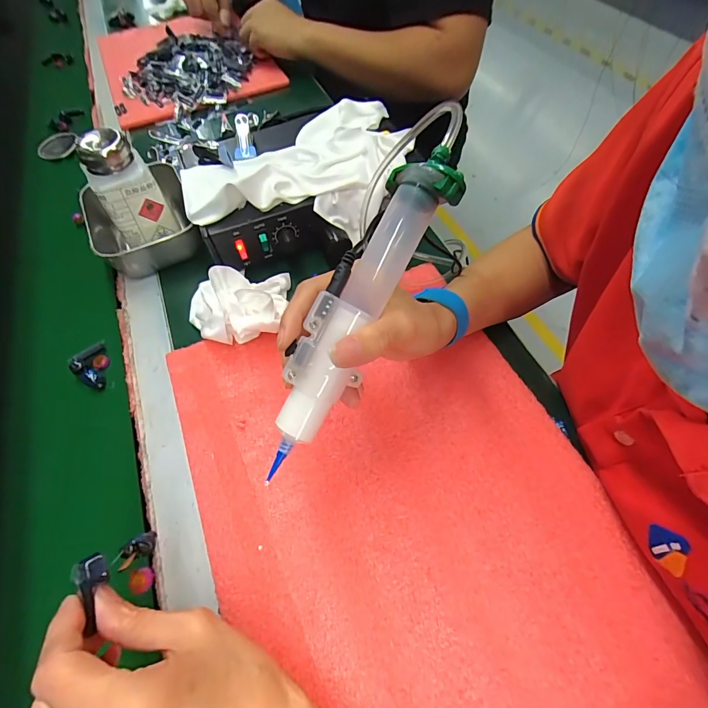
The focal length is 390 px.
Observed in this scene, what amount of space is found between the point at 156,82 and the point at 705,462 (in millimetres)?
758

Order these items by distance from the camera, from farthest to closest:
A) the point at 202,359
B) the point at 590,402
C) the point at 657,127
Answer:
the point at 202,359 → the point at 590,402 → the point at 657,127

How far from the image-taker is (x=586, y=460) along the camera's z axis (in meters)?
0.286

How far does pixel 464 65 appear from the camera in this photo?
23.37 inches

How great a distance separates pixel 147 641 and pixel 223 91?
2.171 ft

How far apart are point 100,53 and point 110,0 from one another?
39.8 centimetres

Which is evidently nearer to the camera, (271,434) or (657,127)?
(657,127)

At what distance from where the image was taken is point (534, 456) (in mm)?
287

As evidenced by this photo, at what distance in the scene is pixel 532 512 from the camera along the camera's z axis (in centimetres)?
26.7

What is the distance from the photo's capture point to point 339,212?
0.375 meters

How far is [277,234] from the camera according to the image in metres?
0.382

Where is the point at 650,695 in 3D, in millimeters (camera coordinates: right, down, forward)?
(166, 191, 216)

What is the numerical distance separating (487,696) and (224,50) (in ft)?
2.676

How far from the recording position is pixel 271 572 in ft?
0.830

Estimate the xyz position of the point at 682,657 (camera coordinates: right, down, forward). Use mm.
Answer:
(191, 177, 225)

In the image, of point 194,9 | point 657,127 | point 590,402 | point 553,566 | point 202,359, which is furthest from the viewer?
point 194,9

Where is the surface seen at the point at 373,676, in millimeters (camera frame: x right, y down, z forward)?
(11, 189, 226)

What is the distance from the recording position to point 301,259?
0.417 meters

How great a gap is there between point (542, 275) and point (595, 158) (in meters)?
0.098

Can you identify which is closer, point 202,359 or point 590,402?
point 590,402

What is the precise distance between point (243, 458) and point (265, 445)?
19 millimetres

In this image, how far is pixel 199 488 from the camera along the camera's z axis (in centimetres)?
28.3
